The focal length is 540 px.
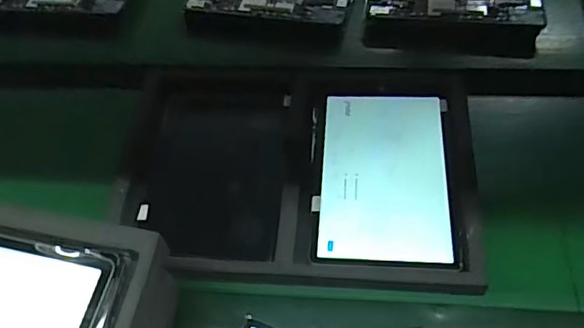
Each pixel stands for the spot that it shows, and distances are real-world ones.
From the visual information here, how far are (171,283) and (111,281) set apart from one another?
8.0cm

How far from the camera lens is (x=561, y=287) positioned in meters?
0.597

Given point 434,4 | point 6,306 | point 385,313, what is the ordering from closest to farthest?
point 6,306
point 385,313
point 434,4

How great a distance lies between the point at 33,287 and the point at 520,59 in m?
0.745

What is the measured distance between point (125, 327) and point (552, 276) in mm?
468

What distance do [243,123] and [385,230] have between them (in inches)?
9.57

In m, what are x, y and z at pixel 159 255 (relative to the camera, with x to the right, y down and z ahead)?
(-0.108, 0.074, 0.438)

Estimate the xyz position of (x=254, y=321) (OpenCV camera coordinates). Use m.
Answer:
(-0.040, 0.167, 0.572)

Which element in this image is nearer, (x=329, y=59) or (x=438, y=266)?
(x=438, y=266)

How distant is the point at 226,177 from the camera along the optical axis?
664 mm

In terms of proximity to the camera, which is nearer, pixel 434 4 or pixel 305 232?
pixel 305 232

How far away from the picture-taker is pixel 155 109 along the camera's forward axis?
2.431 feet

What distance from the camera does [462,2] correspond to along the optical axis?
0.845m

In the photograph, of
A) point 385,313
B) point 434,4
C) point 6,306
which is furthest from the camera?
point 434,4

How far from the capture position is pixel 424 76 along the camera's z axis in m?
0.742

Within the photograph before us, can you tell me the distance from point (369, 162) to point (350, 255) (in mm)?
135

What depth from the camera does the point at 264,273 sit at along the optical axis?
59.4 centimetres

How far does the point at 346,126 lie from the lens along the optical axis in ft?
2.372

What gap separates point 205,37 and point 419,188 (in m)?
0.450

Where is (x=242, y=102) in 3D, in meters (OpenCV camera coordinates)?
(-0.069, -0.086, 0.749)

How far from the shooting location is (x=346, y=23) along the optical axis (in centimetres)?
86.0

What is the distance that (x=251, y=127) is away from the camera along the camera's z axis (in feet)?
2.378

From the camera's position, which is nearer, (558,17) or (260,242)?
(260,242)
